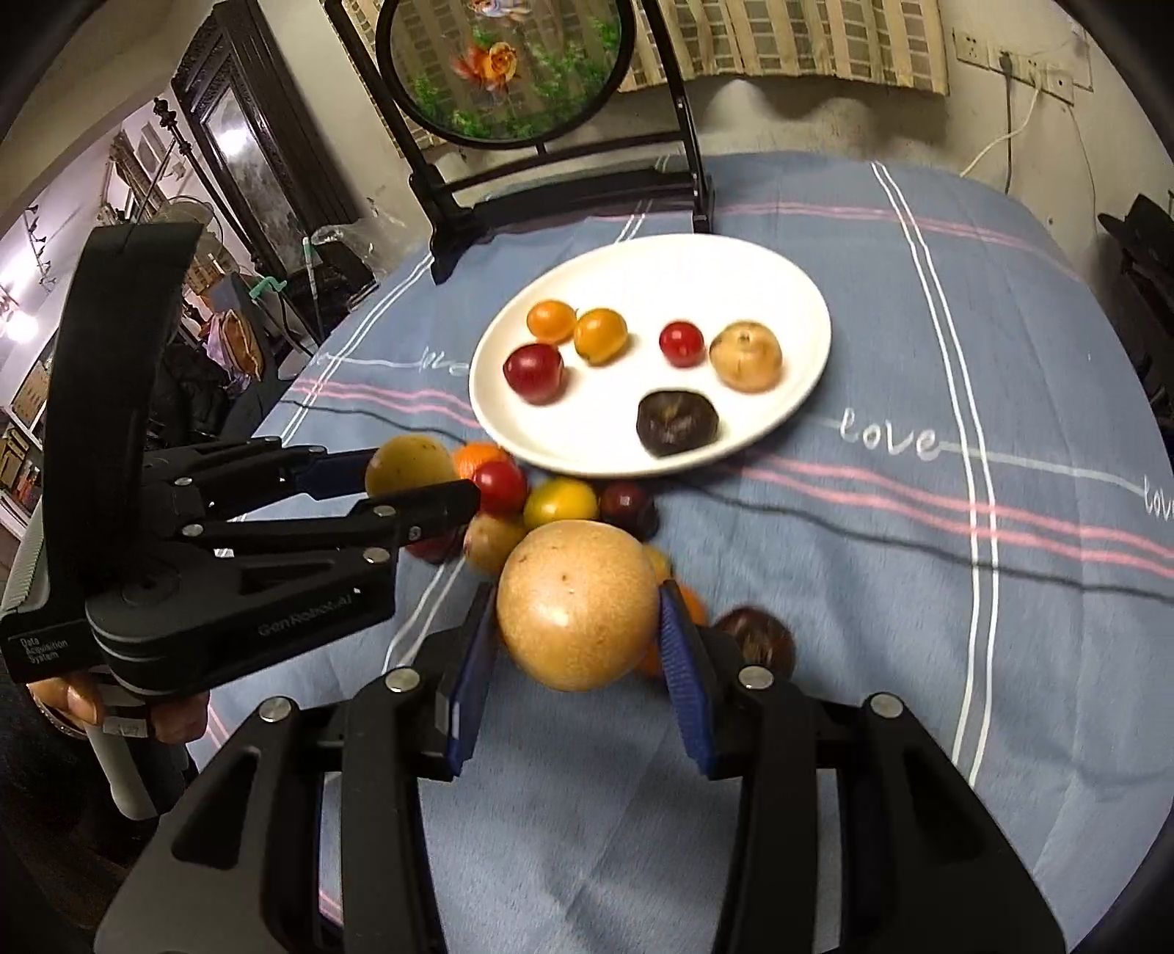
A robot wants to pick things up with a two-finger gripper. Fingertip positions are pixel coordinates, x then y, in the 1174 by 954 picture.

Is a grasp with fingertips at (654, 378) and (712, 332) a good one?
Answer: Yes

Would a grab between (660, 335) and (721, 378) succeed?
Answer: No

